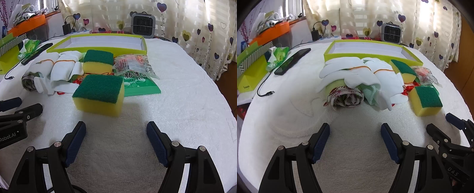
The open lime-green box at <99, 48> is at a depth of 21 cm.
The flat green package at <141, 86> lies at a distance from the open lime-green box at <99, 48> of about 13 cm.
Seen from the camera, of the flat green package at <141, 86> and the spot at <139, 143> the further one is the flat green package at <141, 86>.
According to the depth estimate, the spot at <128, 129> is 12 cm from the camera.
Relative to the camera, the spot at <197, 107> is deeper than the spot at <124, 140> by 3 cm.
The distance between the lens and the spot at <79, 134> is 9 cm.
